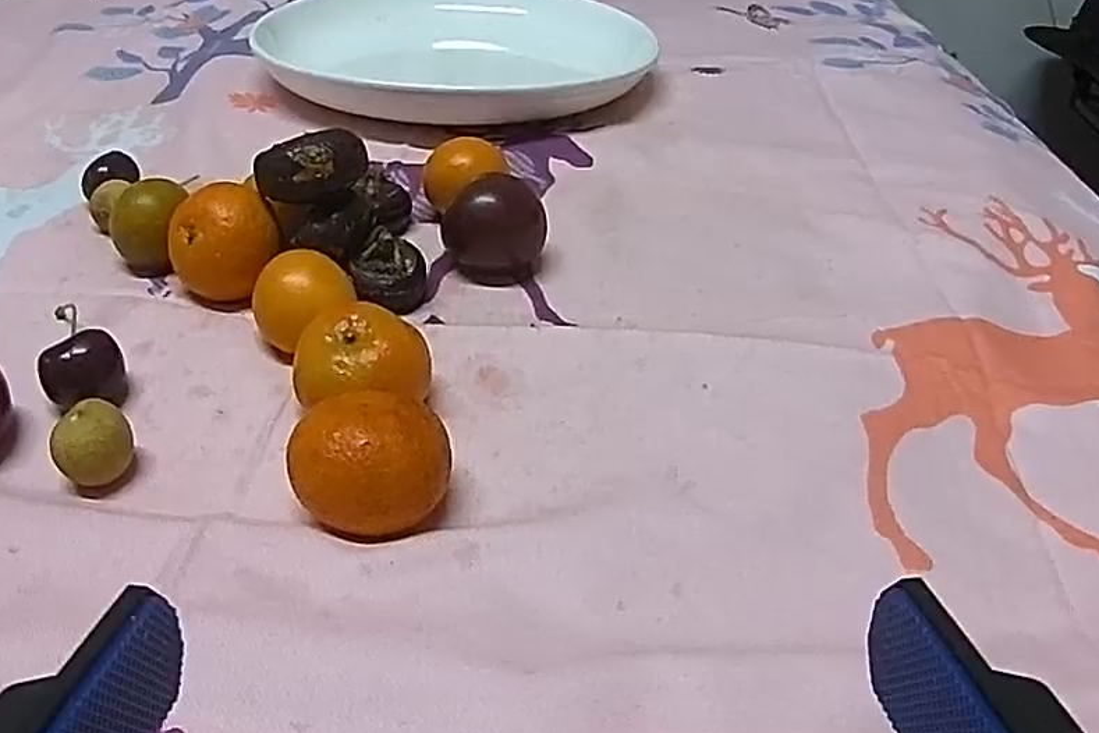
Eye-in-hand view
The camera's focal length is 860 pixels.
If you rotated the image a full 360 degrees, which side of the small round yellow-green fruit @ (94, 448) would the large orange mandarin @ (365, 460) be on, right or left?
right
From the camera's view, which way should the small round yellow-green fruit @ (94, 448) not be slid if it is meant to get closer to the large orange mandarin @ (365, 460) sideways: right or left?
left
